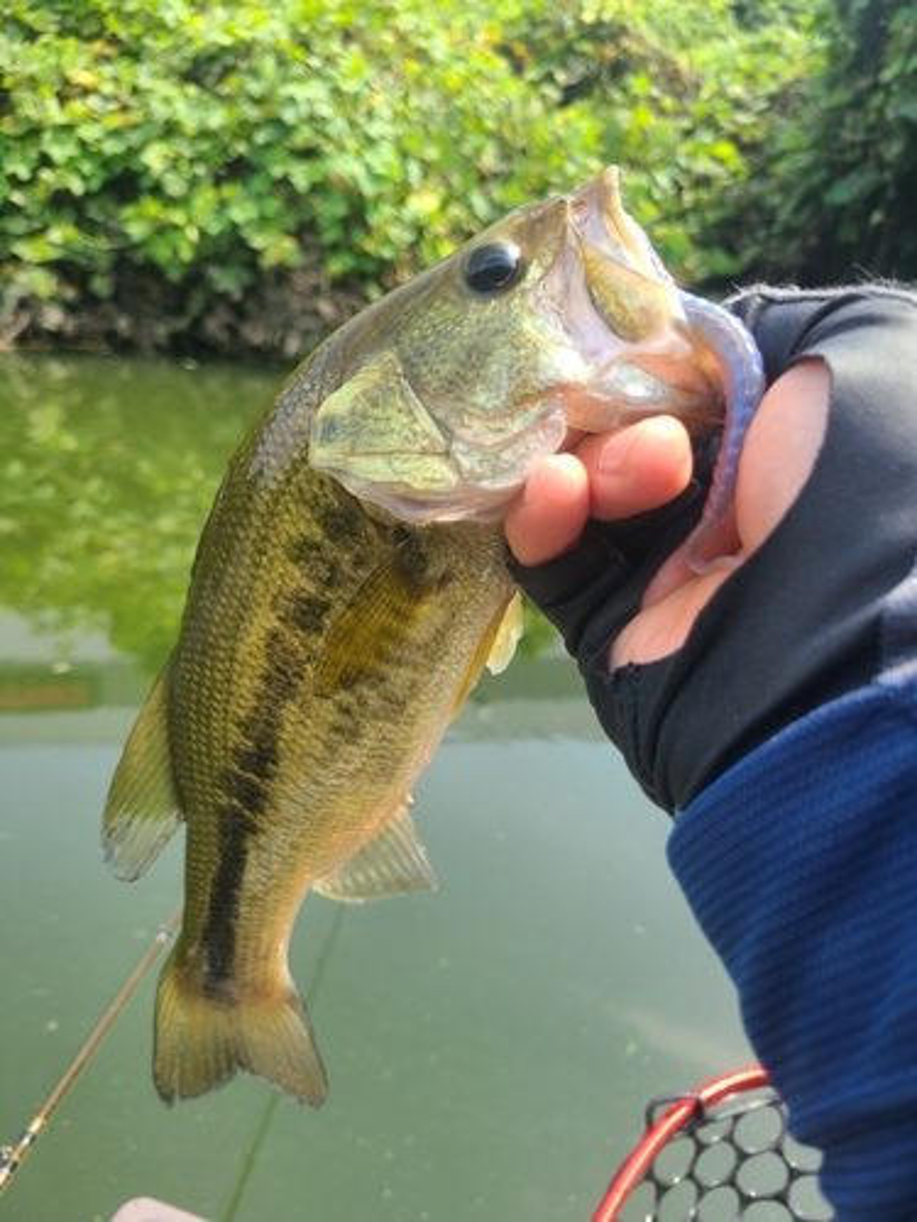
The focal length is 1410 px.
Input: depth from camera for the largemouth bass
A: 35.3 cm B: 92.6 cm C: 57.2 cm
Output: A
Input: Wider than 10 cm? I mean the largemouth bass.
A: No B: Yes
Output: A
Input: How far into the scene is the purple soft plastic lure, counting from the camera?
A: 8.4 cm B: 54.9 cm C: 15.7 cm D: 29.4 cm
Output: D
Input: Next: overall length of the largemouth bass.
A: 14.1 cm B: 48.4 cm C: 26.1 cm
Output: C
